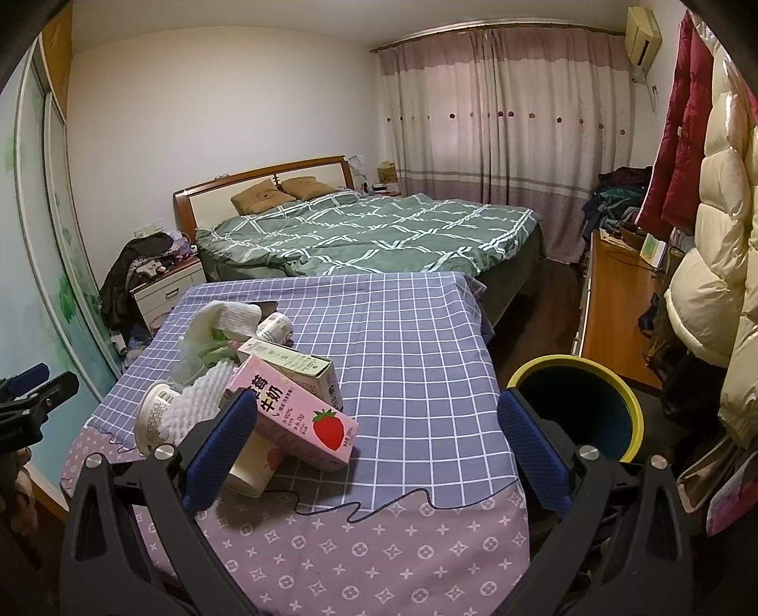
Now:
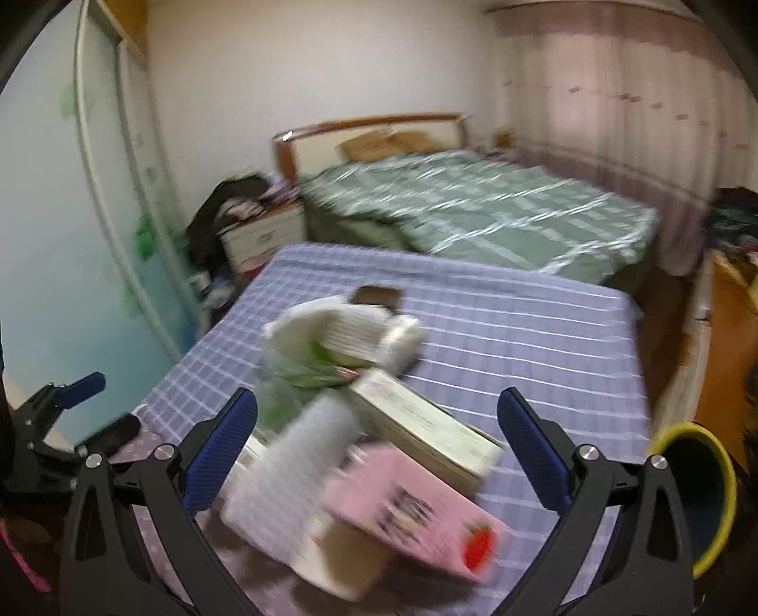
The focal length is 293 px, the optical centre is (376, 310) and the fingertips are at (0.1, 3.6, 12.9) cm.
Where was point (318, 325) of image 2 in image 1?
[213, 315]
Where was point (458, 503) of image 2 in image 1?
[308, 397]
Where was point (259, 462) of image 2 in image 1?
[179, 399]
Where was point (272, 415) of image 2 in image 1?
[187, 376]
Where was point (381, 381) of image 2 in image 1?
[254, 343]
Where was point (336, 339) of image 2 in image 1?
[225, 322]
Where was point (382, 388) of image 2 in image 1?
[254, 345]
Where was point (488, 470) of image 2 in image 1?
[324, 376]
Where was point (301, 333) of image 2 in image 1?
[202, 324]
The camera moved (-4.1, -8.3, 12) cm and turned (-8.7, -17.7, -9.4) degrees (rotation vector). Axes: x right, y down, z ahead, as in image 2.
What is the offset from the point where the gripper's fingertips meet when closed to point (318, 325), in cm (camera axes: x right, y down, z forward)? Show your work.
In image 1: (213, 315)
Lens distortion: noticeable, but triangulation still works here
Corrected for the turn = (213, 315) rotated by (8.7, 17.7, 9.4) degrees = (320, 255)
Shift in y = 255 - 325 = -70 px
Pixels from centre = 255 - 310 = -55 px
Depth = (focal length * move down - pixels from centre * move ahead) / shift = (293 * (-8.3) - (-55) * 12) / (-70) = (-2431.9 - (-660)) / (-70) = -1771.9 / (-70) = 25.3 cm
Right of the camera = (x - centre x) * depth / focal length = (318 - 376) * 25.3 / 293 = -5.0 cm
Down from the camera = (y - centre y) * depth / focal length = (325 - 310) * 25.3 / 293 = 1.3 cm
From the fingertips = (right, down, depth) - fingertips = (-5.0, 1.3, 25.3) - (0.1, 3.6, 12.9) = (-5.1, -2.3, 12.4) cm
If I closed now, would that point be between the fingertips? no
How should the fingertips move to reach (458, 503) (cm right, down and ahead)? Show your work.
In image 1: (308, 397)
Lens distortion: too large to triangulate
Estimated depth: about 14.2 cm
Right of the camera: about 4.9 cm
Down from the camera: about 11.6 cm
From the fingertips = (right, down, depth) - fingertips = (4.9, 11.6, 14.2) - (0.1, 3.6, 12.9) = (4.8, 8.0, 1.3) cm
If I closed now, would that point be between the fingertips? no
